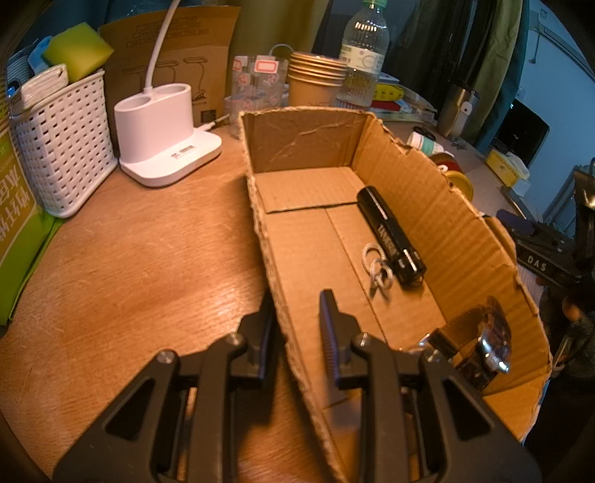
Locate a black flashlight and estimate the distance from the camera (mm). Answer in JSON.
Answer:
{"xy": [391, 234], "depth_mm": 159}

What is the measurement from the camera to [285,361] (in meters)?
0.112

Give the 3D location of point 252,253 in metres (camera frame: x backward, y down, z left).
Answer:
(-0.152, 0.009, 0.029)

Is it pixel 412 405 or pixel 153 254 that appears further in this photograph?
pixel 153 254

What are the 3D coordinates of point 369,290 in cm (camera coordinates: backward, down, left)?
(-14.6, 3.4, -5.0)

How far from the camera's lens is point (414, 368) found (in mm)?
63

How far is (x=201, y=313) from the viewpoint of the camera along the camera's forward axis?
12.0cm

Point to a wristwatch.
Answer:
(487,342)

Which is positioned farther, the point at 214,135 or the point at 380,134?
the point at 214,135

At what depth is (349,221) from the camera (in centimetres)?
18.4

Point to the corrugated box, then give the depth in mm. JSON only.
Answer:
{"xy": [439, 223], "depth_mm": 139}

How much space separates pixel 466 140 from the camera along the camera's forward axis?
83.6cm

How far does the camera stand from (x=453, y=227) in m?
0.127

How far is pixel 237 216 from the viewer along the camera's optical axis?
17.1cm

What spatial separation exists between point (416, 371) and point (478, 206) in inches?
12.98

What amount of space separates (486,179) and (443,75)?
834 millimetres

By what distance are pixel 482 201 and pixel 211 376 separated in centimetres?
41.5

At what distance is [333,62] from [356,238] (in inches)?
8.06

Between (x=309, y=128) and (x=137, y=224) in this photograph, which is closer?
(x=137, y=224)

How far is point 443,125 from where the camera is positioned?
0.434 m
